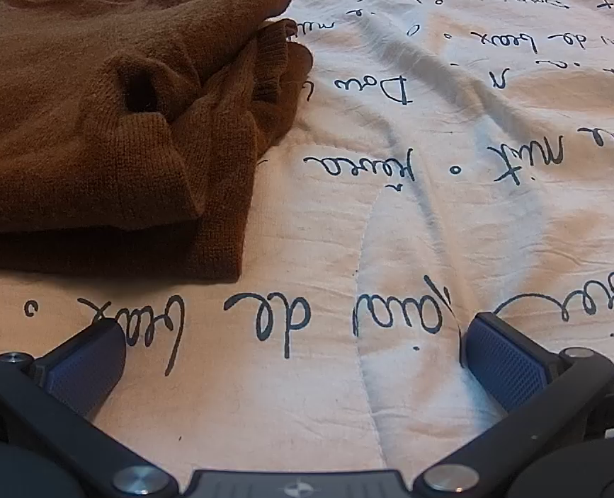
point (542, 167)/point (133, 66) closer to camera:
point (133, 66)
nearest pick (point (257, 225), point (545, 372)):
point (545, 372)
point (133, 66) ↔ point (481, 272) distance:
12.8 cm
